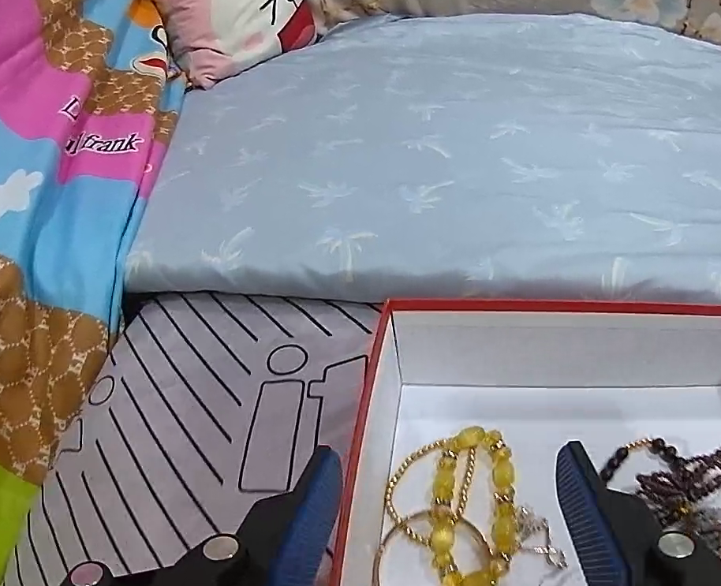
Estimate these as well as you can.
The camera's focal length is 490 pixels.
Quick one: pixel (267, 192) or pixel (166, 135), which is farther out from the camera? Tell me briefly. It would be pixel (166, 135).
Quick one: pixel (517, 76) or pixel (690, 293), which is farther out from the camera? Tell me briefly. It would be pixel (517, 76).
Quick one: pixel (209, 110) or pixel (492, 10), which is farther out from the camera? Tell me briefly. It would be pixel (492, 10).
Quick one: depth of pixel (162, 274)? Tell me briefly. 34.9 cm.
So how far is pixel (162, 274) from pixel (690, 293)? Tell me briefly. roughly 37.0 cm
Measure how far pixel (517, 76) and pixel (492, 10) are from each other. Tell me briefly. approx 39.1 cm
